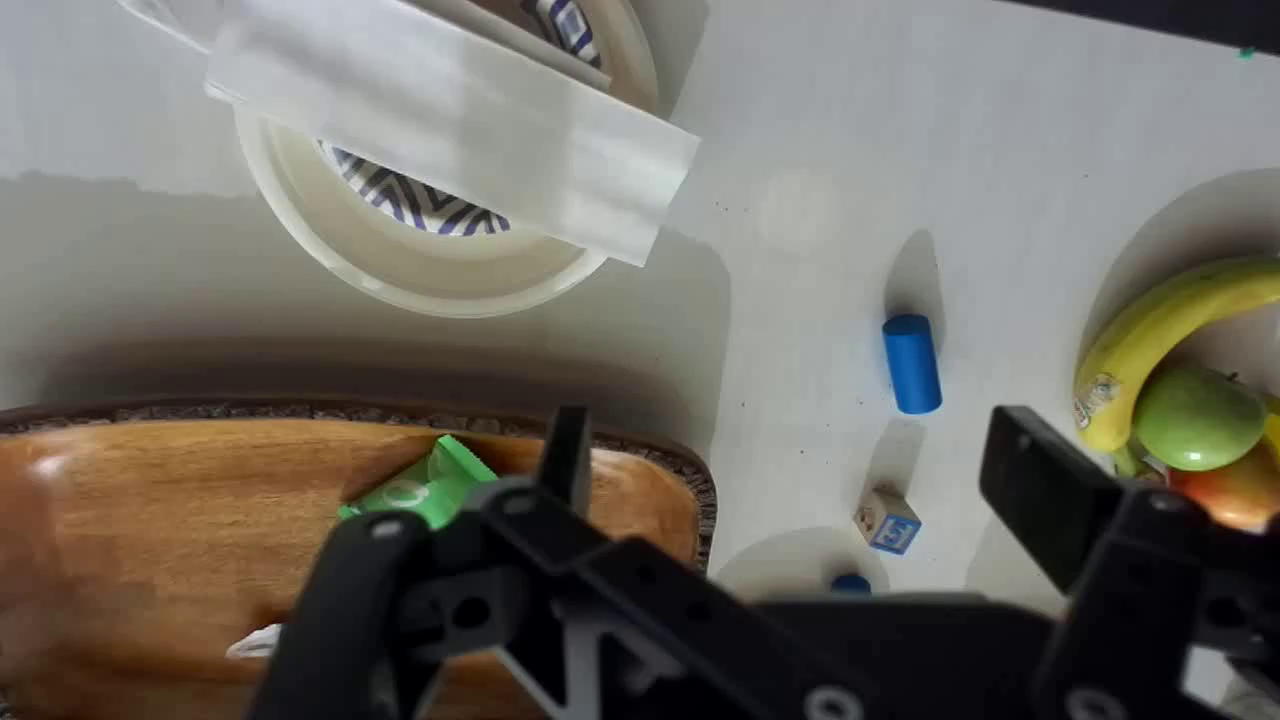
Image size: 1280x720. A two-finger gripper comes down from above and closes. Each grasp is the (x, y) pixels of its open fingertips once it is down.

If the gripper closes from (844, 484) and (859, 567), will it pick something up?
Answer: No

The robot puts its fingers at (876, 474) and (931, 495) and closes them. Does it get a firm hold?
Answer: No

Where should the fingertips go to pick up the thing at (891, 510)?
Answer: [[845, 524], [921, 507]]

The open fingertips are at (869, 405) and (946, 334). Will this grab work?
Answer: Yes

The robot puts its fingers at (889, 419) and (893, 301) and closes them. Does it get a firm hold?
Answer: Yes

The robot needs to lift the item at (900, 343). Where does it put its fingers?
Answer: [[868, 368], [942, 350]]

